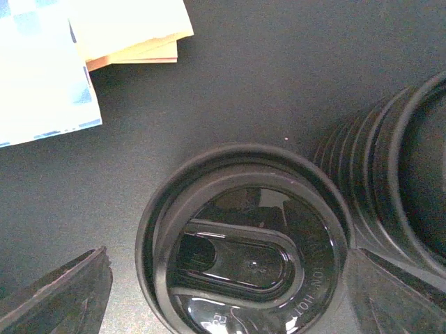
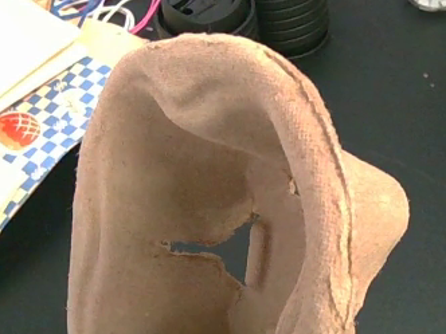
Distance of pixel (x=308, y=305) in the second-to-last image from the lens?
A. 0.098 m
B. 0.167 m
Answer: A
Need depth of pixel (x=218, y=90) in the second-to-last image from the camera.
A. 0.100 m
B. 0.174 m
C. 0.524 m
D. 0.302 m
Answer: B
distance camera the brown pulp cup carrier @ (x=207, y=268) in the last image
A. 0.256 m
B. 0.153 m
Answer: B
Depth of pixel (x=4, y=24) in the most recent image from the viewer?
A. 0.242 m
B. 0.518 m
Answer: B
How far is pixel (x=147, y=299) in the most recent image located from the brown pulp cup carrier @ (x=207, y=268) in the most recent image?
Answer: 0.019 m
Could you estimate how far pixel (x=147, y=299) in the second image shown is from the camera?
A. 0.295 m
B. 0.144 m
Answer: B
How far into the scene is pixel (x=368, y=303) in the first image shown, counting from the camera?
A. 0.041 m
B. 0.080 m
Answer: B
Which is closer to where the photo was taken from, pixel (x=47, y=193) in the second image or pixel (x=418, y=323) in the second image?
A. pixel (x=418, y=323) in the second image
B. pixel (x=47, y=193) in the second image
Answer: A
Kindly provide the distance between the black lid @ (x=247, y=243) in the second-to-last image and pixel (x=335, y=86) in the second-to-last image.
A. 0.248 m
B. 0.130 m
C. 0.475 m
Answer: B
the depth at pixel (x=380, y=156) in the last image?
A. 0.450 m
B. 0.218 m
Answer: A
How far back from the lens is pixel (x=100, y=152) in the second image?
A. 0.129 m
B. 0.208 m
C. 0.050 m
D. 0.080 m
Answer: A
